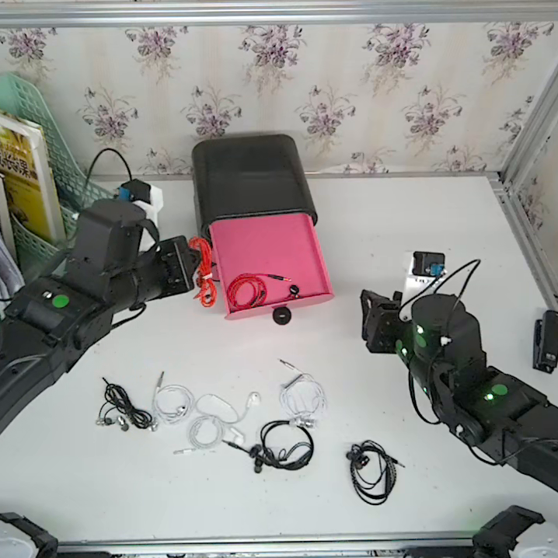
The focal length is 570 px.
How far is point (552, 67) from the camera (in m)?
1.062
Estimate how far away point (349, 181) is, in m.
1.246
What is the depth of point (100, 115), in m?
1.157
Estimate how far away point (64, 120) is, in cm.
116.3
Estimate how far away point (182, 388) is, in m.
0.919
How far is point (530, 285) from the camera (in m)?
1.070
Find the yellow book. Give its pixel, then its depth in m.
(15, 148), 0.935 m
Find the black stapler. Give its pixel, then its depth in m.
(547, 330), 0.954 m
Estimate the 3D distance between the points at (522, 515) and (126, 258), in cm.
56.2
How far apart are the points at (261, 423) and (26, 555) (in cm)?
38.6
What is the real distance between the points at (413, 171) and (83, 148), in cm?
72.8
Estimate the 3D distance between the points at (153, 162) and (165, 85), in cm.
19.3
